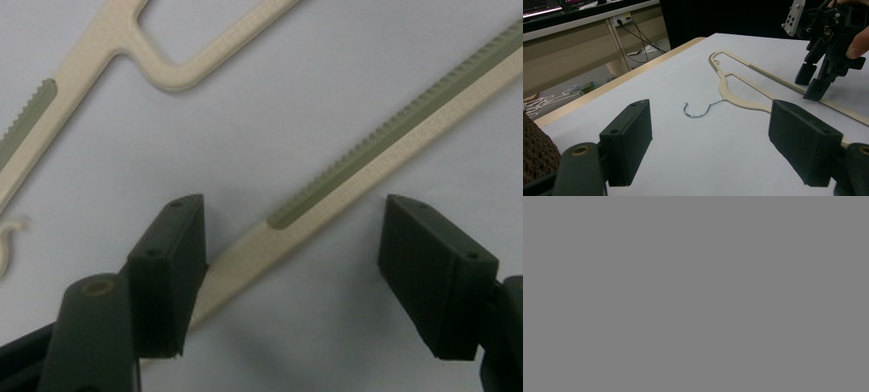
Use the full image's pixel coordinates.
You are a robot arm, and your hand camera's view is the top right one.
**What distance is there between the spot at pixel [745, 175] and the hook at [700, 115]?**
Around 5.1 inches

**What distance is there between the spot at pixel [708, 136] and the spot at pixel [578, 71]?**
Around 62.8 inches

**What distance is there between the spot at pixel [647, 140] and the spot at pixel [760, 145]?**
Around 7.5 inches

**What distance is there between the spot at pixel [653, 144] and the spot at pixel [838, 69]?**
Around 11.2 inches

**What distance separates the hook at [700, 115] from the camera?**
Around 12.3 inches

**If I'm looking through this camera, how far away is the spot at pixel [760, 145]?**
Around 9.5 inches

